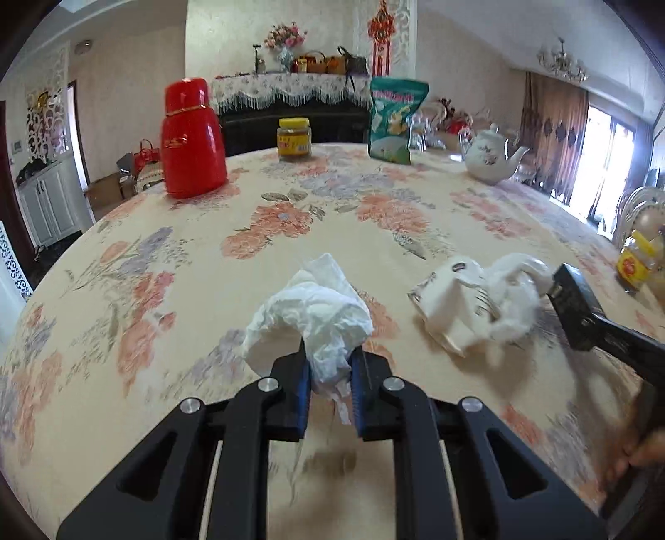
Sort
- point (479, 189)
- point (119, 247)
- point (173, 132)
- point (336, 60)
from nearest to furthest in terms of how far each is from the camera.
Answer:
1. point (119, 247)
2. point (173, 132)
3. point (479, 189)
4. point (336, 60)

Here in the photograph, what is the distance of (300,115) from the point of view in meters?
1.96

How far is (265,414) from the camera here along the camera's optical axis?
0.219 feet

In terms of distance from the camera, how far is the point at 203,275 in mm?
246

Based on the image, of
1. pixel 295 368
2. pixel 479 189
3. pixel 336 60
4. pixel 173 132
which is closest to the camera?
pixel 295 368

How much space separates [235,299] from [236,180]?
0.36m

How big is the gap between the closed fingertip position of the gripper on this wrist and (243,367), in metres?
0.08

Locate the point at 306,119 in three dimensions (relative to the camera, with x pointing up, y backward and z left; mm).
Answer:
(391, -567, 65)

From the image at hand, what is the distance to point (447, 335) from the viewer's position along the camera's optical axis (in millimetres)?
178

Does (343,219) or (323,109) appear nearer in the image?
(343,219)

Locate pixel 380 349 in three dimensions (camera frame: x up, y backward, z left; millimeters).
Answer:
(-57, -185, -37)

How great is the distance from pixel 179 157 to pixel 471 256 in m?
0.50

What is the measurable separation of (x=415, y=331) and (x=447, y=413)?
0.456 ft

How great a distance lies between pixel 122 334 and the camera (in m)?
0.17

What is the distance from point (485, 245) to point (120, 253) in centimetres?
52.1

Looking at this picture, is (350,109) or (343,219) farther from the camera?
(350,109)

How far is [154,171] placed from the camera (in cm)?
191.4

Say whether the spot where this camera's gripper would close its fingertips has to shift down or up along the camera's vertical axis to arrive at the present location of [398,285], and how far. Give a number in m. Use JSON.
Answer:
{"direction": "up", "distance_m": 0.023}

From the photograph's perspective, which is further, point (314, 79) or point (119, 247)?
point (314, 79)

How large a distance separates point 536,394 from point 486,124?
4944 millimetres

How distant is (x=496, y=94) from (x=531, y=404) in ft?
17.27

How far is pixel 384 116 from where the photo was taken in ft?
1.86

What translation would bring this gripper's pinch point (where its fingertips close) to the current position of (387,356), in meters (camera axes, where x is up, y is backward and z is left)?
(-0.027, -0.050, -0.042)

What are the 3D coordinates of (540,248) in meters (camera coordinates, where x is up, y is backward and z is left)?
(0.042, -0.322, -0.350)

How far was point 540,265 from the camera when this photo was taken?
174 mm

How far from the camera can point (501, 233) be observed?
0.35m

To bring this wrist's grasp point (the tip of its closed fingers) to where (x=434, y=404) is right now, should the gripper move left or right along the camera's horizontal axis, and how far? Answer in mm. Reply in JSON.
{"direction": "right", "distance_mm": 33}
